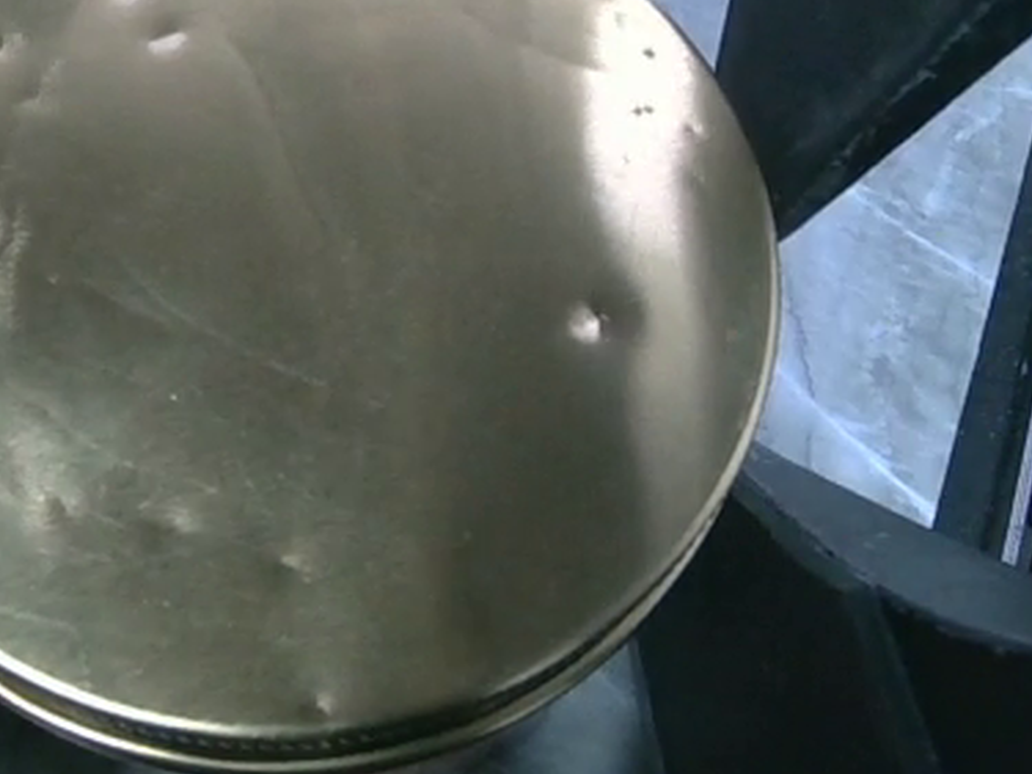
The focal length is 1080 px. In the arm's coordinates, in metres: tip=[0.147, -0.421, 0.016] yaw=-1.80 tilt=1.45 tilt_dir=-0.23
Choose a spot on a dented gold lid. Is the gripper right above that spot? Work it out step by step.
Dented gold lid: at (282, 309)
Going straight down, the gripper lands at: (316, 388)
Offset right in the picture ≈ -0.001 m
Offset up in the picture ≈ -0.025 m, ignoring height (the point only appears above the landing spot because of the viewpoint)
Picture right, in the arm's axes = (cos(yaw), sin(yaw)) = (cos(-1.80), sin(-1.80)) = (-0.227, -0.974)
Picture up, in the arm's axes = (-sin(yaw), cos(yaw)) = (0.974, -0.227)
Move = offset right × picture right + offset up × picture up = -0.001 × (-0.227, -0.974) + (-0.025) × (0.974, -0.227) = (-0.024, 0.007) m
Target = tip + move = (0.147, -0.421) + (-0.024, 0.007) = (0.123, -0.414) m
Length of the move = √((-0.024)² + 0.007²) = 0.025 m
Lined up (within 0.02 m)? 0.025 ≥ 0.02, so no
